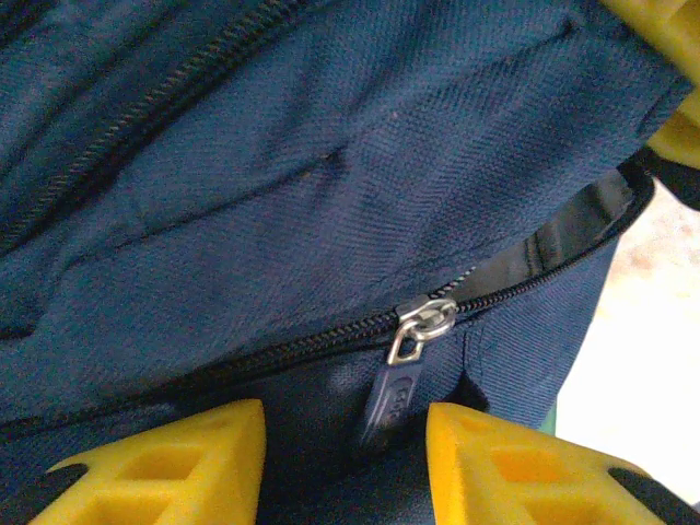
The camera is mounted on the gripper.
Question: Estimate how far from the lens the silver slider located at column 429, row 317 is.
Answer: about 8.9 centimeters

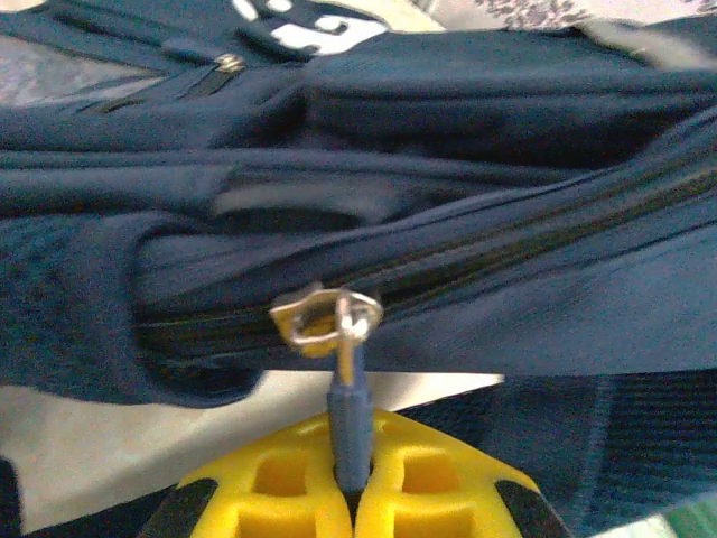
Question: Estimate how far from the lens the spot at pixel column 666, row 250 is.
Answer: about 7.0 centimeters

